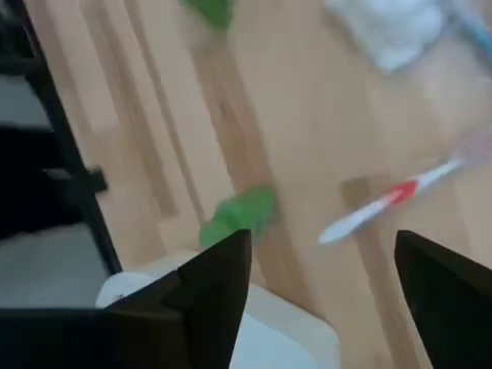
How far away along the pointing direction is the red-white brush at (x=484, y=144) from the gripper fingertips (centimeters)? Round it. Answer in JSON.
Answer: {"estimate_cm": 15}
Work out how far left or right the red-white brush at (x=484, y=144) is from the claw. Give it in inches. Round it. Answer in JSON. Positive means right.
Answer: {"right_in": 5}
